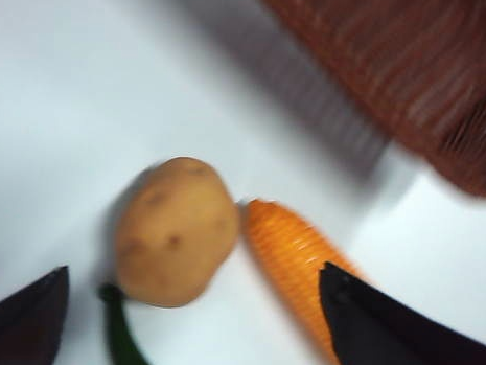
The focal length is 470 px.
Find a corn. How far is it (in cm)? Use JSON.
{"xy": [291, 251], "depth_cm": 28.8}
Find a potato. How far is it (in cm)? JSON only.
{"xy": [178, 230], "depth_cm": 25.6}
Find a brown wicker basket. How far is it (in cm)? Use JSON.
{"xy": [412, 16], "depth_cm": 35.4}
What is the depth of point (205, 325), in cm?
29.8
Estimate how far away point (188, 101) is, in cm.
35.8
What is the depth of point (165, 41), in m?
0.374
